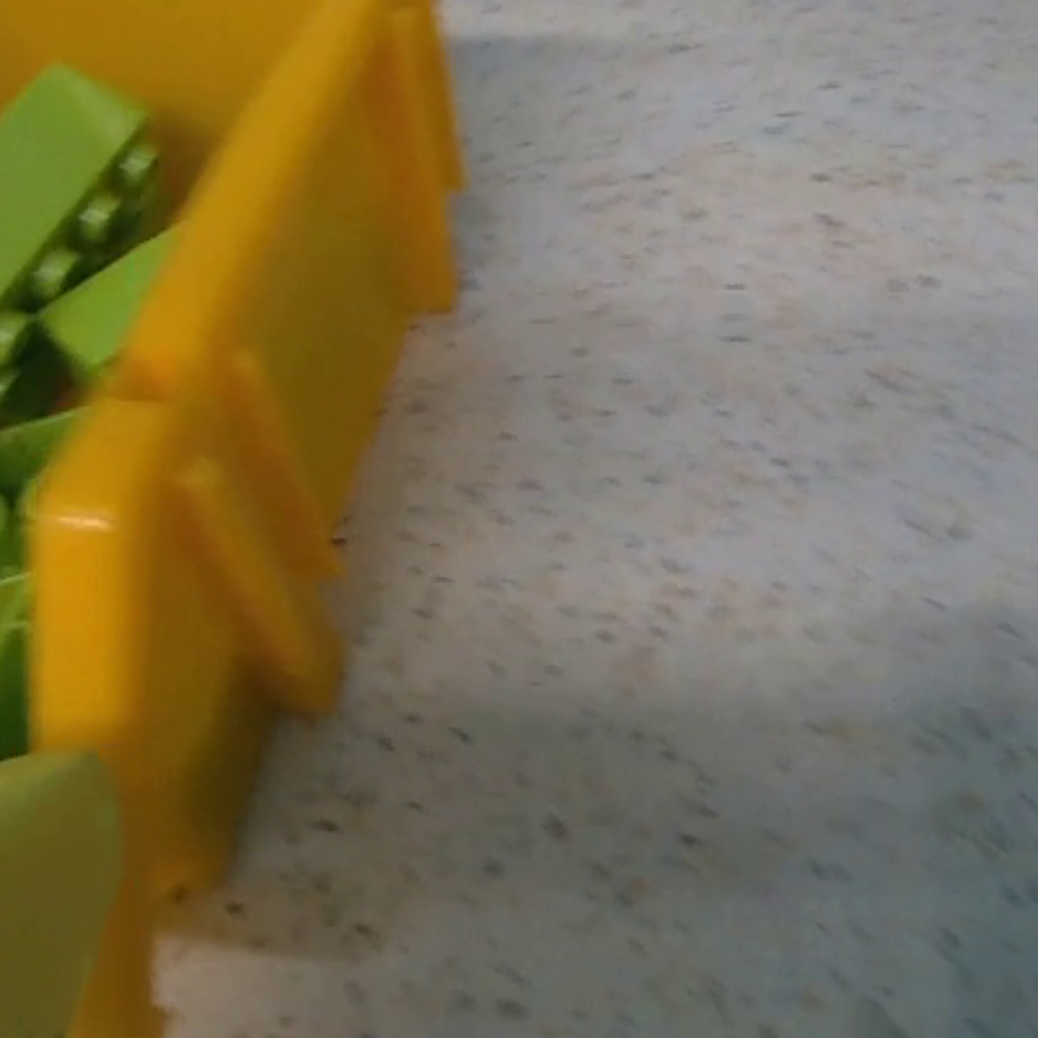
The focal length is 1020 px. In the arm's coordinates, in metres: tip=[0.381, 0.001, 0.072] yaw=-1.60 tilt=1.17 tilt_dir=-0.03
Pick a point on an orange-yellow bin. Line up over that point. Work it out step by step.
Orange-yellow bin: at (252, 1)
Spot straight below the gripper: (610, 965)
Error right in the picture ~ -0.068 m
Error up in the picture ~ 0.153 m
Picture right, in the arm's axes = (cos(yaw), sin(yaw)) = (cos(-1.60), sin(-1.60)) = (-0.029, -1.000)
Picture up, in the arm's axes = (-sin(yaw), cos(yaw)) = (1.000, -0.029)
Move = error right * picture right + error up * picture up = -0.068 * (-0.029, -1.000) + 0.153 * (1.000, -0.029) = (0.155, 0.064) m
Goal = tip + move = (0.381, 0.001) + (0.155, 0.064) = (0.536, 0.065) m
Distance to move = sqrt(0.155**2 + 0.064**2) = 0.168 m
Lined up already (within 0.02 m)? 0.168 >= 0.02, so no
